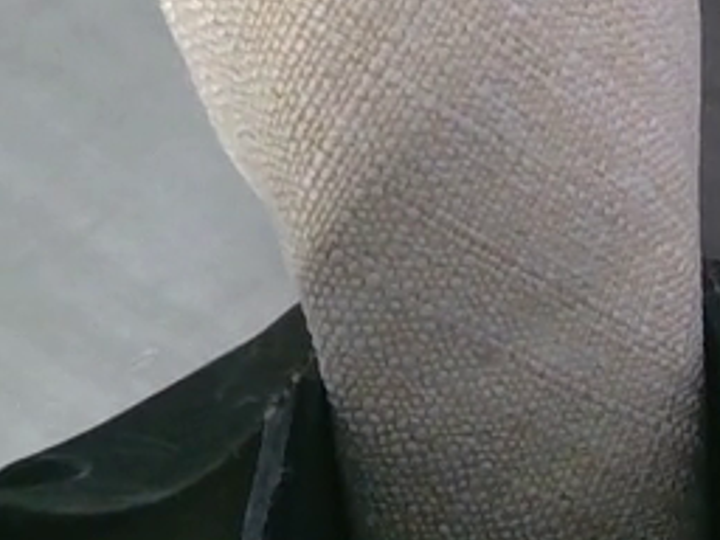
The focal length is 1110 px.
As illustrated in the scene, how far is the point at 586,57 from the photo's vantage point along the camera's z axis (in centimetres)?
9.6

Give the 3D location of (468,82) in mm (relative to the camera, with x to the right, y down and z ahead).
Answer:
(9, -16, 95)

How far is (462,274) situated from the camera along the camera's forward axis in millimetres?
102

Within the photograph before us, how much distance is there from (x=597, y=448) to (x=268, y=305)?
2.66 inches

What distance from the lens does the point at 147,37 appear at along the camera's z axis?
14.7 centimetres

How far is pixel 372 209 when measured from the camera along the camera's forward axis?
10.2 centimetres

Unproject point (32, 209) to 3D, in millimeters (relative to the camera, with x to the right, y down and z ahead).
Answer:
(-45, -9, 163)

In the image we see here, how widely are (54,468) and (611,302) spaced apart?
0.050 metres

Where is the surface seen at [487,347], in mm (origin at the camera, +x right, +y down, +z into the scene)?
(12, 7, 104)

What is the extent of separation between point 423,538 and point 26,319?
0.084 m

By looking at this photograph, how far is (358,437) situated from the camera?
0.108 meters

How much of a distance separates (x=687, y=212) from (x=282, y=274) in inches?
2.66

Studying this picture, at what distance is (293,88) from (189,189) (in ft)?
0.192

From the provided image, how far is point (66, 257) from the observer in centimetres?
16.6

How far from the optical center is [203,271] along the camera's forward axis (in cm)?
16.2

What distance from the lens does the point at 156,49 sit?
0.147m

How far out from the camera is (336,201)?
4.06 inches
